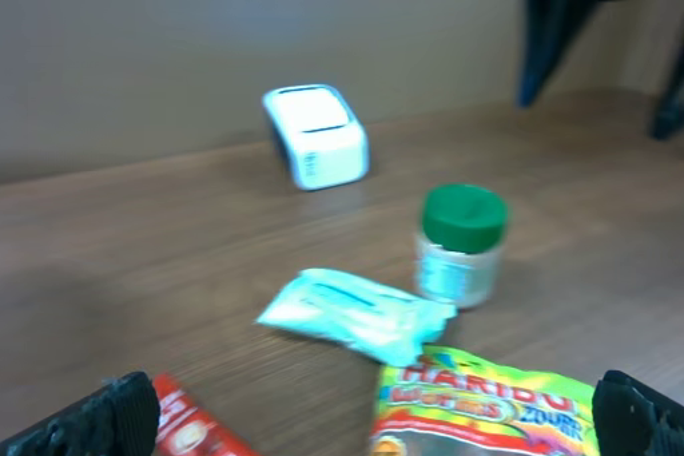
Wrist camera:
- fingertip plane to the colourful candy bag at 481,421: 105 mm
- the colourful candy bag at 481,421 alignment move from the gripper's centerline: right by 58 mm, then down by 128 mm
